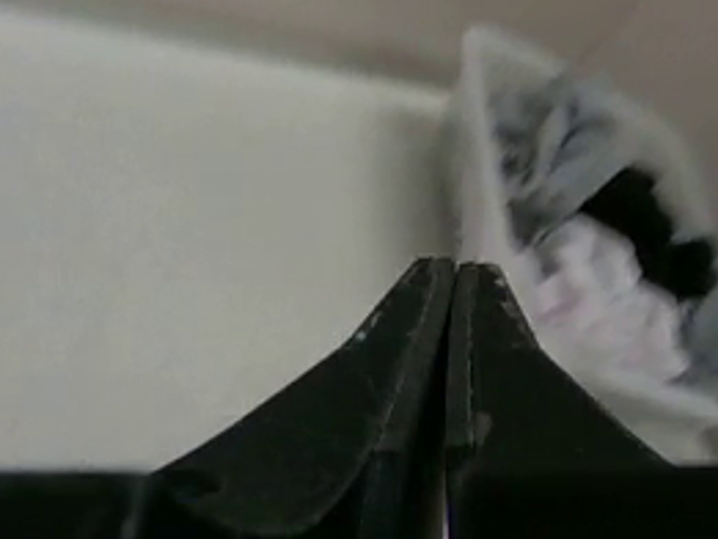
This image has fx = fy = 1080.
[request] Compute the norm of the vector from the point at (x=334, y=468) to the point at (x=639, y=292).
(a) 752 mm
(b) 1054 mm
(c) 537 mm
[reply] (a) 752 mm
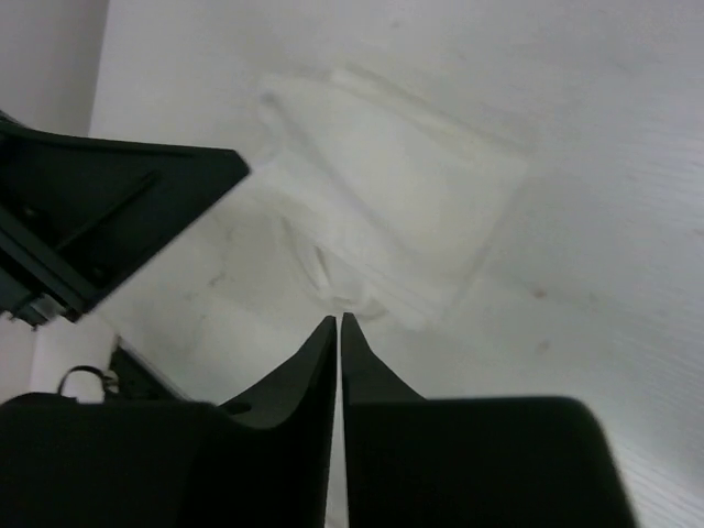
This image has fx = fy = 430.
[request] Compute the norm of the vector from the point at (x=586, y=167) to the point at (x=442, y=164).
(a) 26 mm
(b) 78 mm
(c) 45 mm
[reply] (b) 78 mm
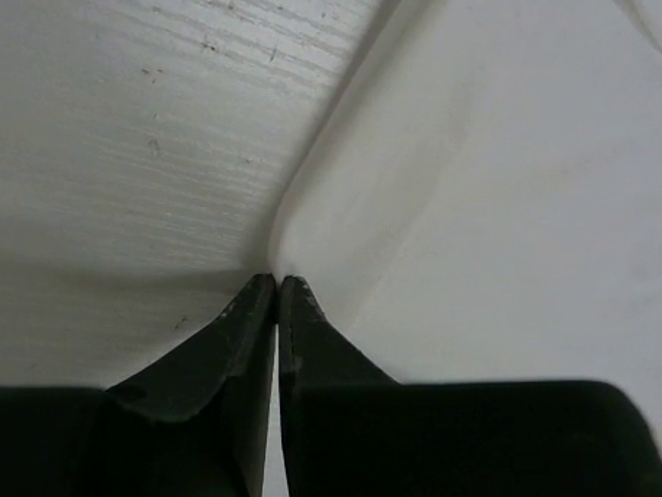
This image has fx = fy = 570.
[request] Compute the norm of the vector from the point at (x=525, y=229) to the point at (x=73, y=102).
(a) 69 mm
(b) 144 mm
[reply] (b) 144 mm
